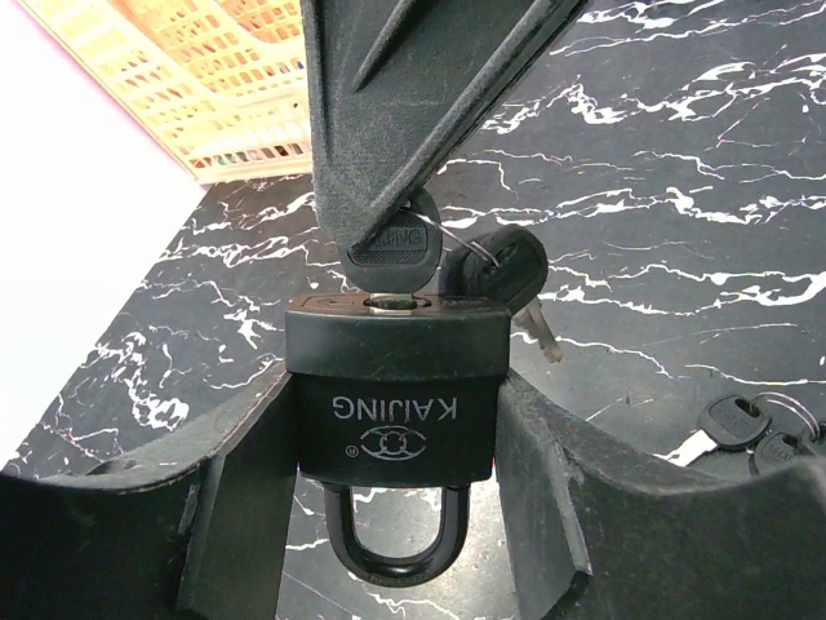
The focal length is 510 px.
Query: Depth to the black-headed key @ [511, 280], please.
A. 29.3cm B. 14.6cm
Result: B. 14.6cm
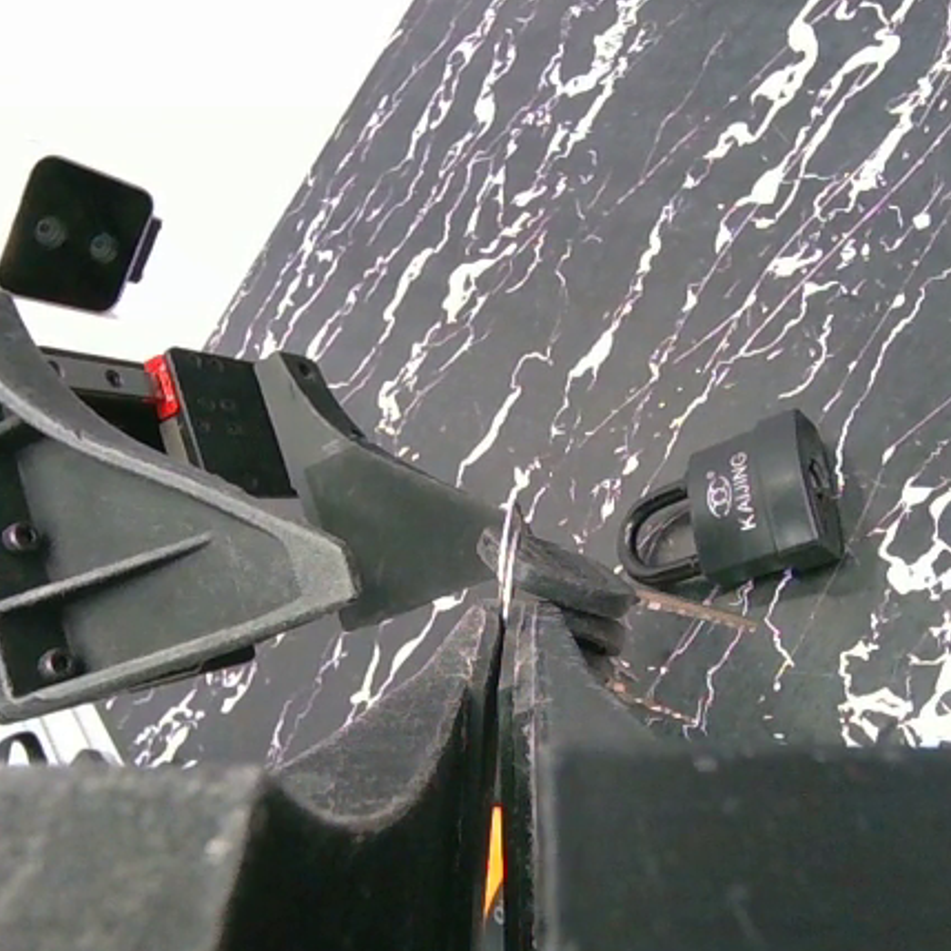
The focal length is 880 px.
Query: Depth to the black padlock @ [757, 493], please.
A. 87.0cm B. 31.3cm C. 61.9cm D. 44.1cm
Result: B. 31.3cm
